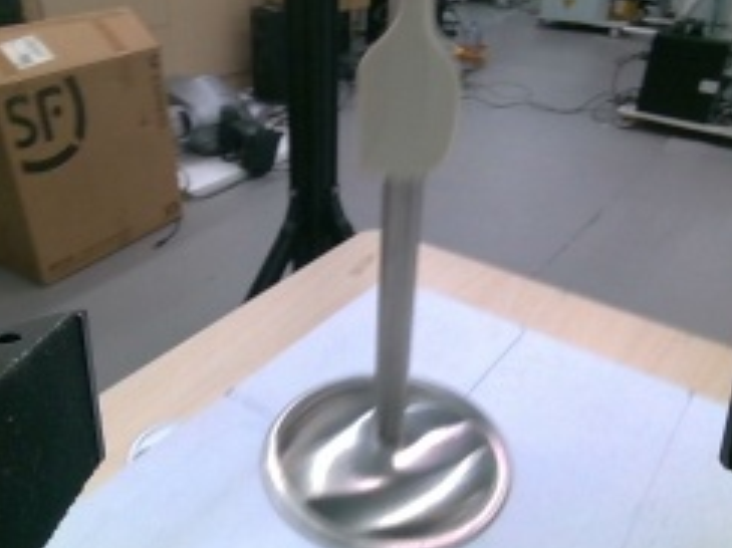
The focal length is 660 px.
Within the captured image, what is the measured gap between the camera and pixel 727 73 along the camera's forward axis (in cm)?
290.0

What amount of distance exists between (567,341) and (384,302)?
251mm

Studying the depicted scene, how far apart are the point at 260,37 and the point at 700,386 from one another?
292.0cm

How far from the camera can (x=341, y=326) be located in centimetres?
51.4

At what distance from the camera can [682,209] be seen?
7.530 feet

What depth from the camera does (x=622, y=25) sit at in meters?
5.05

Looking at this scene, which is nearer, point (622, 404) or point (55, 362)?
point (55, 362)

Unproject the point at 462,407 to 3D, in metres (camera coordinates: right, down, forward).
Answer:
(0.062, 0.087, 0.424)

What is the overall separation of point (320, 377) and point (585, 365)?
19.6 centimetres

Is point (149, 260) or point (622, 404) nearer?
point (622, 404)

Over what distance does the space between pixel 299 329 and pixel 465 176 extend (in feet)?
6.79

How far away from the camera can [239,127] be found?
233.2cm

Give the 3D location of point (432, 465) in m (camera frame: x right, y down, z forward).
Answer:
(0.039, 0.113, 0.382)

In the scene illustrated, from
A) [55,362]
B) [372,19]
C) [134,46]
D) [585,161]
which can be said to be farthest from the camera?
[372,19]

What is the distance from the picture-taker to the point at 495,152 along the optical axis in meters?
2.75

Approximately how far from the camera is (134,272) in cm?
178.5

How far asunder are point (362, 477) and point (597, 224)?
1.98 meters

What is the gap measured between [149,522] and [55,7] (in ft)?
8.34

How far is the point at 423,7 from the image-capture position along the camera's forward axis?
0.26 metres

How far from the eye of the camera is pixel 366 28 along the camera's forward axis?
3664mm

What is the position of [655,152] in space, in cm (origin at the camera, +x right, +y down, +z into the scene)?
(120.7, -50.8, 279.1)

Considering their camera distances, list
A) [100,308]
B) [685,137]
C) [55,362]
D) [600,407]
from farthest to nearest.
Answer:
1. [685,137]
2. [100,308]
3. [600,407]
4. [55,362]

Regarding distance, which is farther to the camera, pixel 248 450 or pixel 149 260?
pixel 149 260
